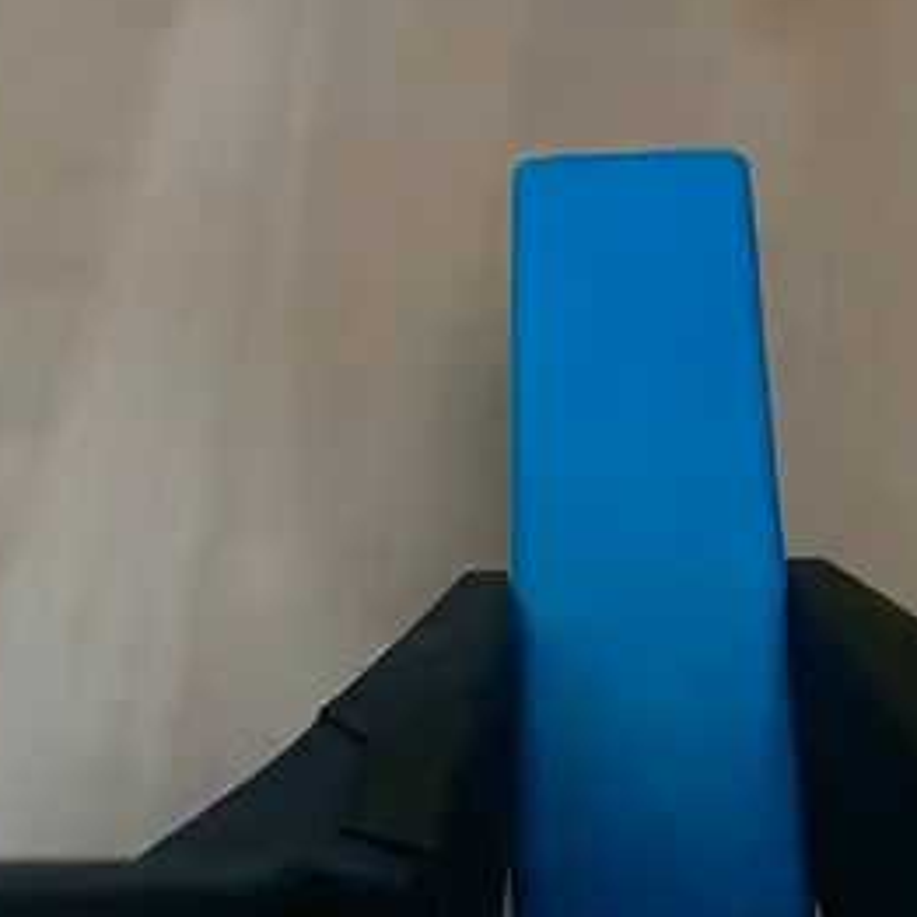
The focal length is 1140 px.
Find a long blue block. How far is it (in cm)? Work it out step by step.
Pixel: (659, 824)
Edge pixels: (515, 549), (781, 546)
Apparent span = sqrt((781 - 515)^2 + (549 - 546)^2) = 266 px
Physical span ≈ 2.3 cm
Depth = focal length * physical span / apparent span = 1140 * 2.3 / 266 = 9.9 cm
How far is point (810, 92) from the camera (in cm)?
17.6
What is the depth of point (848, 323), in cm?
16.2
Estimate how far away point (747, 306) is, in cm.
10.8
